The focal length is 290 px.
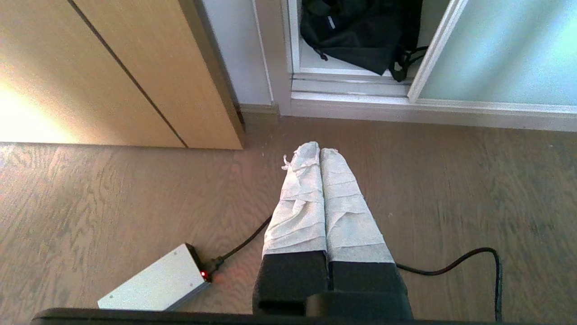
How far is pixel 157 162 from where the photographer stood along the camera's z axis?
2.677 ft

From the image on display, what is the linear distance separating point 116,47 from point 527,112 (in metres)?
0.95

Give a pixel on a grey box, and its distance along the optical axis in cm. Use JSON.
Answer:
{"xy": [156, 284], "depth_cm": 62.2}

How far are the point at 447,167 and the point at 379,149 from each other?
18.2cm

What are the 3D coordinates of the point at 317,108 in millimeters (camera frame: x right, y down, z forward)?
(70, -162, 829)

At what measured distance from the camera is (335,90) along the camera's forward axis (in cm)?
81.2

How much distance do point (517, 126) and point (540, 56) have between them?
25.2 centimetres

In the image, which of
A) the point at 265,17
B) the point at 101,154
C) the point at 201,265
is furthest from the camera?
the point at 101,154

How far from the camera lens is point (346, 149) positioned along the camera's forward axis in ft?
2.66

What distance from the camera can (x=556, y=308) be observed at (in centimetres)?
62.2

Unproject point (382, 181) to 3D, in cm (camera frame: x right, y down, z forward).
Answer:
(23.3, 4.1, 76.4)

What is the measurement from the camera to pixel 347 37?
773 millimetres

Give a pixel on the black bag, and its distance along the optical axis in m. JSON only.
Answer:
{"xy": [356, 31], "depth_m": 0.777}

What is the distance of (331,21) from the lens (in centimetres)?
80.0

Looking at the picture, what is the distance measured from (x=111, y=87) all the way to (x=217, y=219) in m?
0.38

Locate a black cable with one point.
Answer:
(464, 257)

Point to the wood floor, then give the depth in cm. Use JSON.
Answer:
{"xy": [451, 190], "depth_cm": 74.5}

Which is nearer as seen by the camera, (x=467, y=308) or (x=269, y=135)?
(x=467, y=308)

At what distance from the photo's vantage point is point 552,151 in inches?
30.80

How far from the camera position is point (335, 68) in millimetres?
835

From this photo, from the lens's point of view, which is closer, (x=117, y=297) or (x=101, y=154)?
(x=117, y=297)
